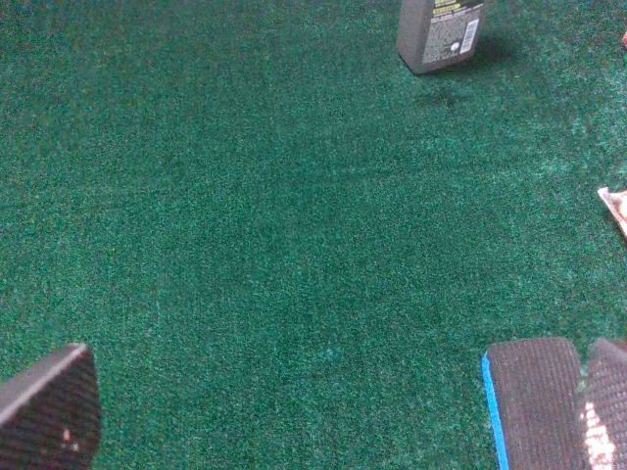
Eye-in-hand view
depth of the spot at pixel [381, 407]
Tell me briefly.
The estimated depth of the spot at pixel [381, 407] from the camera is 13.4 inches.
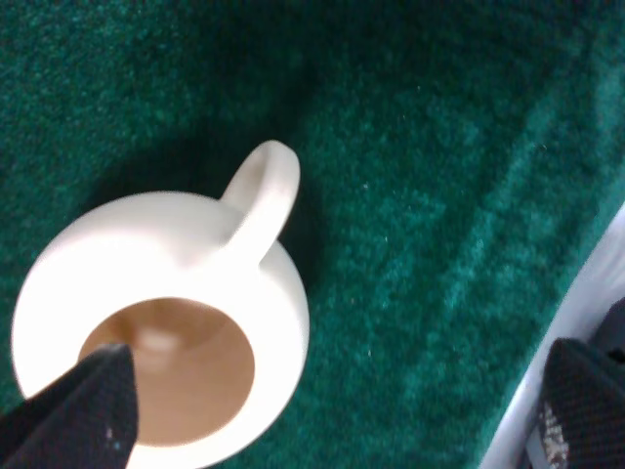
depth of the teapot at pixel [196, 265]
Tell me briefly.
The estimated depth of the teapot at pixel [196, 265] from the camera is 5.4 inches.
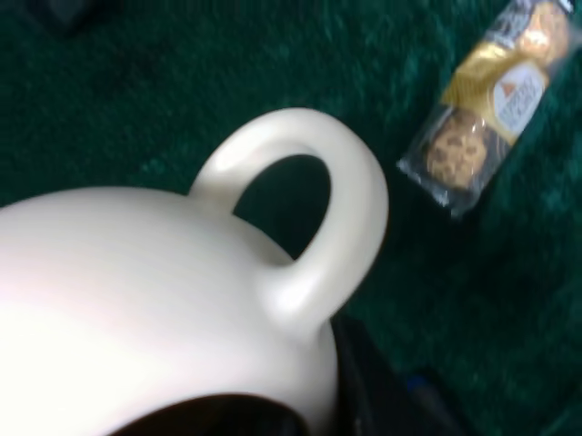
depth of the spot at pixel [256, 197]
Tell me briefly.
The estimated depth of the spot at pixel [256, 197] from the camera is 10.9 inches.
